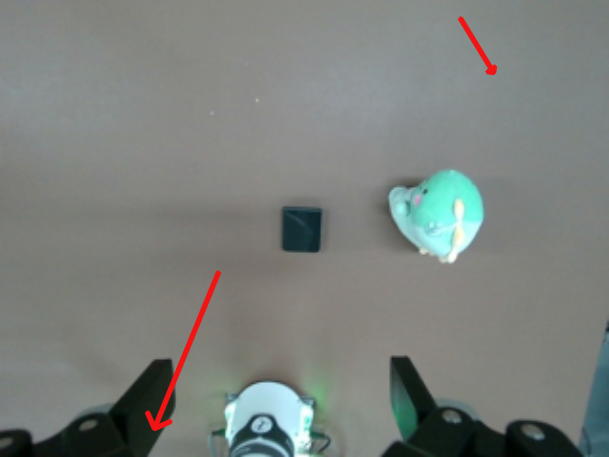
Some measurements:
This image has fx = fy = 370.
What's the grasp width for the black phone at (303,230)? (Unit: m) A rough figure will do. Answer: 0.07 metres
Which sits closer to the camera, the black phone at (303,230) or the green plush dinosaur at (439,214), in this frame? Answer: The green plush dinosaur
